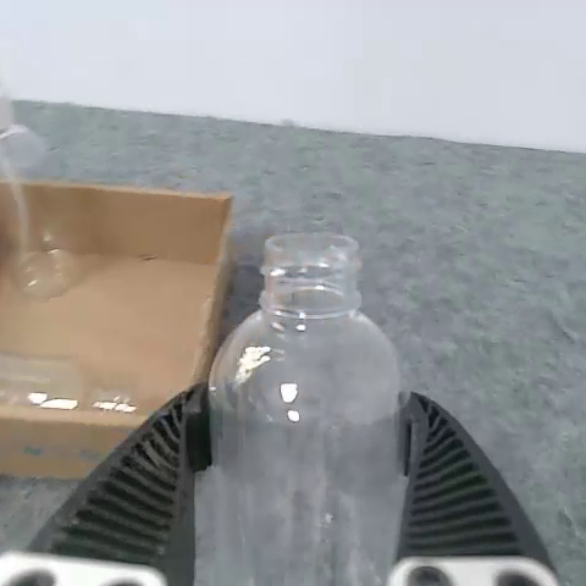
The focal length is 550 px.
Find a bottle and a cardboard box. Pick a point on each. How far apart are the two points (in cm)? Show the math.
Bottle: pixel (308, 399), depth ≈ 11.5 cm
Cardboard box: pixel (139, 318), depth ≈ 37.3 cm
Offset in the image plane ≈ 11.8 cm
Depth offset = 37.3 - 11.5 = 25.8 cm
Total distance = √(offset in the image plane² + depth offset²) = √(11.8² + 25.8²) = 28.4 cm
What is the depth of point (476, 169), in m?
0.529
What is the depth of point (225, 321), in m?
0.369
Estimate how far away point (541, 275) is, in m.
0.425
